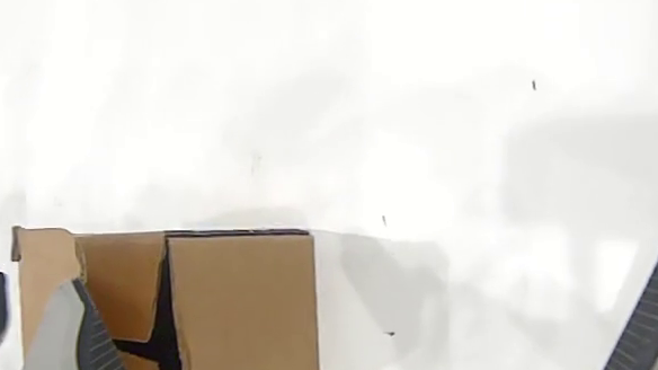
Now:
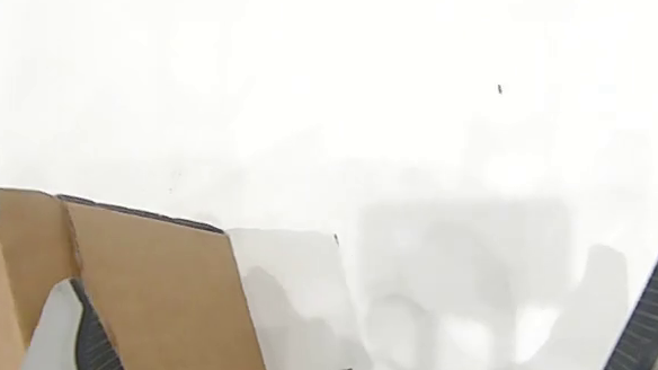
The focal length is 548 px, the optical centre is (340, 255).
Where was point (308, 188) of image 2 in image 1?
[363, 179]
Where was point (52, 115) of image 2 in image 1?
[154, 112]
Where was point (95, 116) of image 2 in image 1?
[187, 112]
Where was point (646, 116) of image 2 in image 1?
out of view
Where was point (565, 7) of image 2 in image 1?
out of view
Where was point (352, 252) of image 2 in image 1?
[401, 238]
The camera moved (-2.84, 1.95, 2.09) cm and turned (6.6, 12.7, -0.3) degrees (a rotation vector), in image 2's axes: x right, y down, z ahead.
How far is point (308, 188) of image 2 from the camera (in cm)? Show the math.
Same point in image 1: (363, 179)
Lens distortion: small
Corrected for the turn = (363, 179) rotated by (-6.6, -12.7, 0.3) degrees = (241, 242)
Disparity in x = 241 − 308 = -67 px
Pixels from centre = 241 − 340 = -99 px
Depth = (focal length × move right − pixels from centre × move ahead) ÷ disparity = (548 × (-2.84) − (-99) × 2.09) ÷ (-67) = (-1556.32 − (-206.91)) ÷ (-67) = -1349.41 ÷ (-67) = 20.1 cm
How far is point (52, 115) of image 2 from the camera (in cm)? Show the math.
Same point in image 1: (154, 112)
Lens distortion: too large to triangulate
Estimated depth ≈ 25.2 cm
